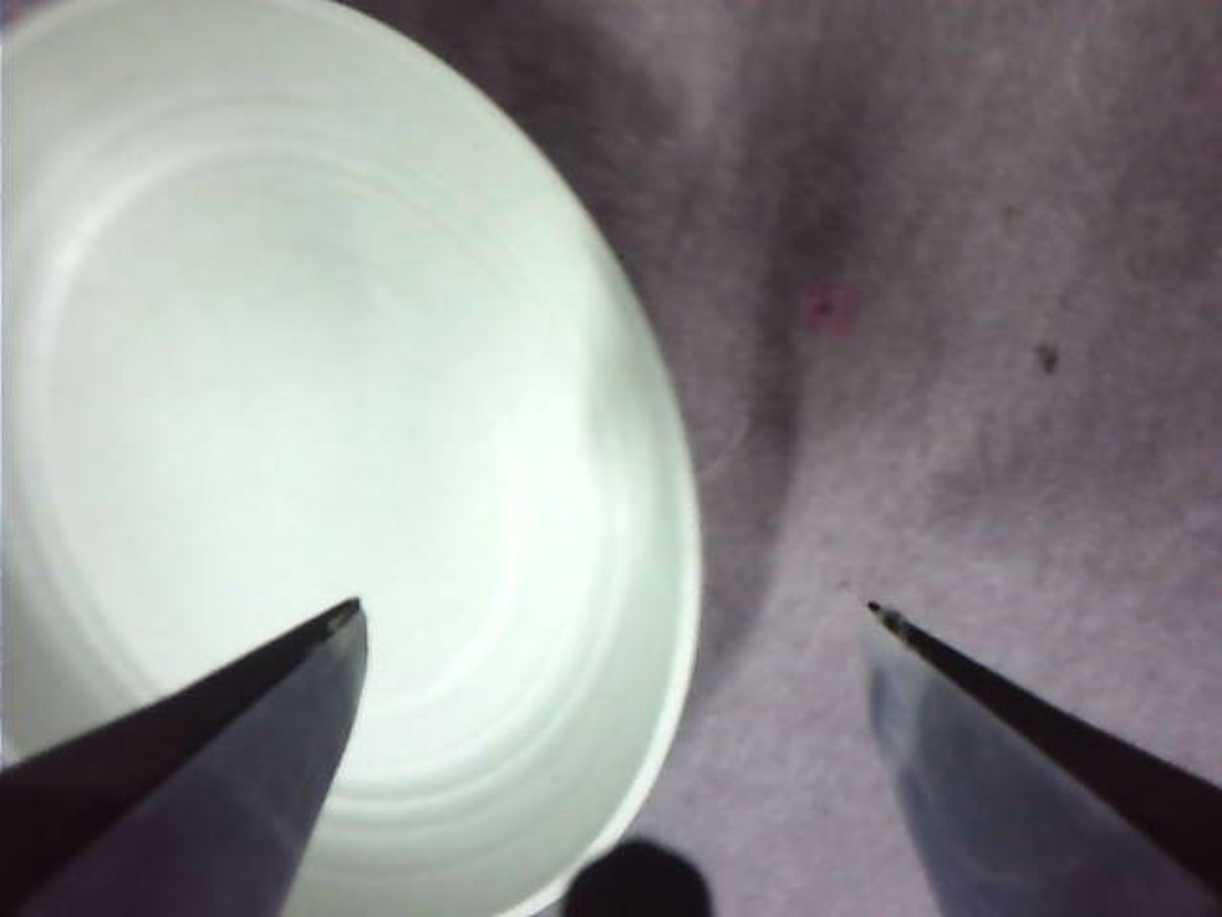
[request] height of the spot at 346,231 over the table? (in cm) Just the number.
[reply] 0.0
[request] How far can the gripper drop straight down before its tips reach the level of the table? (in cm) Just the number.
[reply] 4.5
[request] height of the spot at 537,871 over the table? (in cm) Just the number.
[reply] 2.2
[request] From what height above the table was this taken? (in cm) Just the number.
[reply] 16.2
